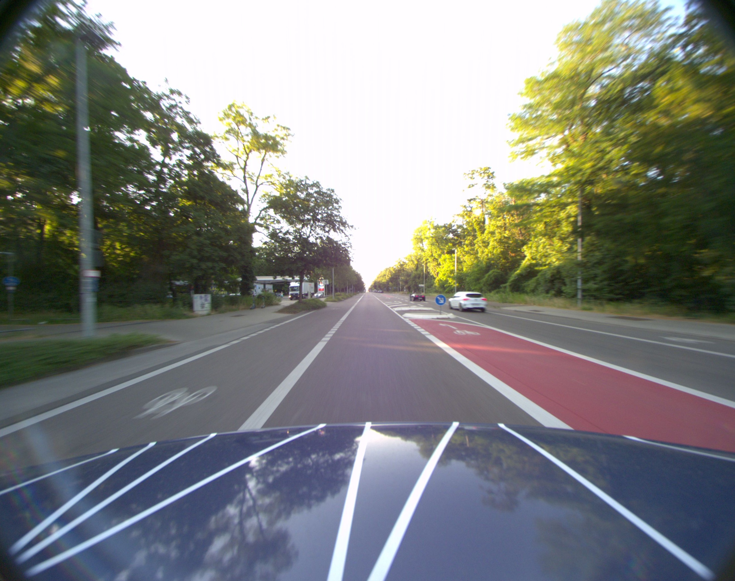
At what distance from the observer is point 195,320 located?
15741 millimetres

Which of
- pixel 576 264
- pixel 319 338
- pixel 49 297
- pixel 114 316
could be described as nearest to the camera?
pixel 319 338

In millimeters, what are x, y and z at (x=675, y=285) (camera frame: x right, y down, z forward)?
(15608, -407, 13161)

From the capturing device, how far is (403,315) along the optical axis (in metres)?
15.8

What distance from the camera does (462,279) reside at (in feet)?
148

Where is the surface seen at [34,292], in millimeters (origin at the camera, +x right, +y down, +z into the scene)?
(-28118, -57, 21702)

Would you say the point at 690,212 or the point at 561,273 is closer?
the point at 690,212

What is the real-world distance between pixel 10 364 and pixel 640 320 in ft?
70.6

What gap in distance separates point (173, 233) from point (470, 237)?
180 ft

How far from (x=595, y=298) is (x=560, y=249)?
32.9 ft

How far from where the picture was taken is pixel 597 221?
1162 centimetres

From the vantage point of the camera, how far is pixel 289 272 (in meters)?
20.8

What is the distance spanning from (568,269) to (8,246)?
48919 millimetres

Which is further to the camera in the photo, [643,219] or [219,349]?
[643,219]

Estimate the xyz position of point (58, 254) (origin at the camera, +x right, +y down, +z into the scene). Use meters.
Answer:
(-29.83, -3.78, 24.82)

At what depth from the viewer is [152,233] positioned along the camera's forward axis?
17013mm

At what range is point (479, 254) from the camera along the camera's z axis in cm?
4926

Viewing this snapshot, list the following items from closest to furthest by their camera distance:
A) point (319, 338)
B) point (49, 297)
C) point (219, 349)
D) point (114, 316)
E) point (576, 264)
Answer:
point (219, 349), point (319, 338), point (114, 316), point (576, 264), point (49, 297)

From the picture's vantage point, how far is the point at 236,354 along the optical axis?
7.37 meters

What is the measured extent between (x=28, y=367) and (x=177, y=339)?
4433mm

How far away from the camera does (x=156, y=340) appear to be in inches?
337

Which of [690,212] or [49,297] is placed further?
[49,297]

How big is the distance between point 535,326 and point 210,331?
14533 mm
